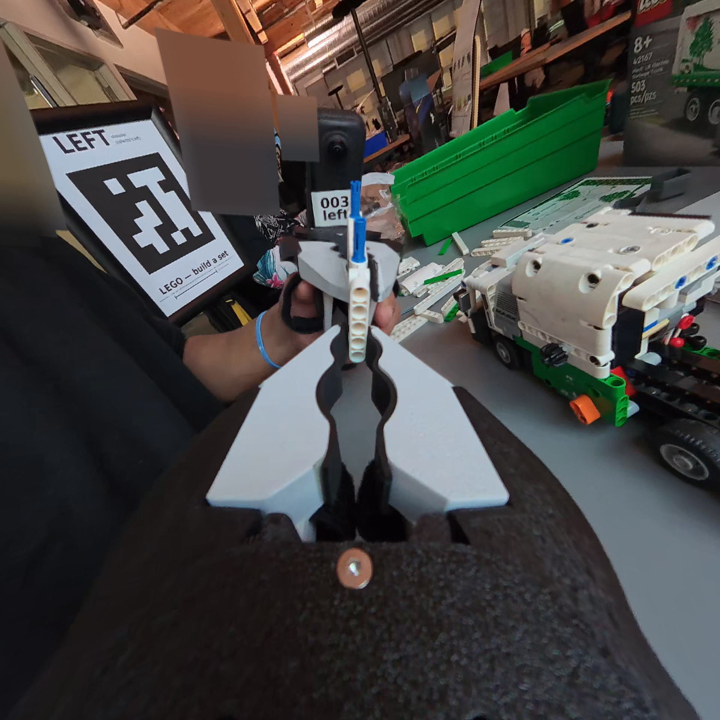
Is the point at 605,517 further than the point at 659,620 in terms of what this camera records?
Yes

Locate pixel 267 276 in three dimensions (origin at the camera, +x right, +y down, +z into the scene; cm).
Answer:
(-27.1, -24.4, 88.7)

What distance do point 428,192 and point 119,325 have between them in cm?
42.9

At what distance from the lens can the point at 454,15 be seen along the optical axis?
483.5cm

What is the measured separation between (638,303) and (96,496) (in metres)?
0.341

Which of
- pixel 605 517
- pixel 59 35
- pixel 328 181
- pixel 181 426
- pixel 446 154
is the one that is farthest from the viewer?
pixel 59 35

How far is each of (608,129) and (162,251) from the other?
787 mm

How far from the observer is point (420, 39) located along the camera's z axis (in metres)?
4.923

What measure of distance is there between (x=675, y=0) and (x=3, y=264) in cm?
64.9

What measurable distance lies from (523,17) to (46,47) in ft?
19.250

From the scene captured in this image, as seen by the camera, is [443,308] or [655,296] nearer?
[655,296]

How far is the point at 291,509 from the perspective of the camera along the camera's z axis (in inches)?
2.64

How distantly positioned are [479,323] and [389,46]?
6967mm

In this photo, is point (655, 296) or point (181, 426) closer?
point (655, 296)

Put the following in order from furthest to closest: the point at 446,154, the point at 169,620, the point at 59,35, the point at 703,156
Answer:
the point at 59,35, the point at 446,154, the point at 703,156, the point at 169,620

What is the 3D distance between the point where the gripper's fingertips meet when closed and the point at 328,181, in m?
0.159

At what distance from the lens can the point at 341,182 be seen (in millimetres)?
244

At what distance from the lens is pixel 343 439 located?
0.262 meters

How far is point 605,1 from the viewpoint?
10.959 feet

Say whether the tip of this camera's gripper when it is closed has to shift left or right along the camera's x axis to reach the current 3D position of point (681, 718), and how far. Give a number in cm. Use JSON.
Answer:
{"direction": "right", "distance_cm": 4.2}

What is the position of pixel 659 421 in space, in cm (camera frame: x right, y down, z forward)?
(16.7, 3.4, 16.8)

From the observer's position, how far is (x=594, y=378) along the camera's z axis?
0.158m

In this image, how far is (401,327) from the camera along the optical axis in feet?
1.146

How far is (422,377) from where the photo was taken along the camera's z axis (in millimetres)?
99

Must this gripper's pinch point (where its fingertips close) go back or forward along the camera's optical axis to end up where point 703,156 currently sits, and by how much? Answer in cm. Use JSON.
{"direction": "forward", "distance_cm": 17.7}

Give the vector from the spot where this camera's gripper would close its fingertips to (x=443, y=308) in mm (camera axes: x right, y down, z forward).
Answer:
(92, -42, 181)

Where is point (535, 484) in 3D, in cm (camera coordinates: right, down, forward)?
(3.9, 2.7, 6.7)
